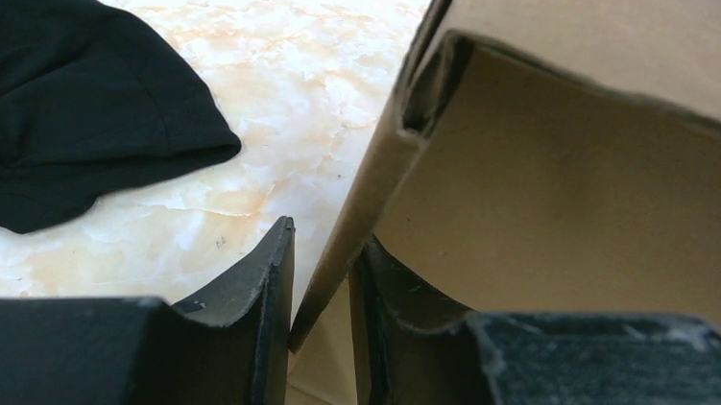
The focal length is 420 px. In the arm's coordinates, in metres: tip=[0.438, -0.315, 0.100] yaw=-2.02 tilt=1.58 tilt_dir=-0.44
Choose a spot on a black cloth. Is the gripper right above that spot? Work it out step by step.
Black cloth: at (97, 121)
Going straight down, the gripper lands at: (291, 314)
Offset right in the picture ≈ -0.124 m
Offset up in the picture ≈ 0.101 m
Picture right, in the arm's axes = (cos(yaw), sin(yaw)) = (cos(-2.02), sin(-2.02)) = (-0.434, -0.901)
Picture up, in the arm's axes = (-sin(yaw), cos(yaw)) = (0.901, -0.434)
Move = offset right × picture right + offset up × picture up = -0.124 × (-0.434, -0.901) + 0.101 × (0.901, -0.434) = (0.145, 0.068) m
Target = tip + move = (0.438, -0.315) + (0.145, 0.068) = (0.583, -0.247) m
Distance to move = √(0.145² + 0.068²) = 0.160 m
Lined up (within 0.02 m)? 0.160 ≥ 0.02, so no
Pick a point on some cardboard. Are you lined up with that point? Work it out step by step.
Cardboard: at (536, 191)
Going straight down, the gripper lands at: (291, 314)
Offset right in the picture ≈ 0.067 m
Offset up in the picture ≈ 0.004 m
Picture right, in the arm's axes = (cos(yaw), sin(yaw)) = (cos(-2.02), sin(-2.02)) = (-0.434, -0.901)
Picture up, in the arm's axes = (-sin(yaw), cos(yaw)) = (0.901, -0.434)
Move = offset right × picture right + offset up × picture up = 0.067 × (-0.434, -0.901) + 0.004 × (0.901, -0.434) = (-0.025, -0.062) m
Target = tip + move = (0.438, -0.315) + (-0.025, -0.062) = (0.413, -0.377) m
Distance to move = √((-0.025)² + (-0.062)²) = 0.067 m
Lined up (within 0.02 m)? 0.067 ≥ 0.02, so no
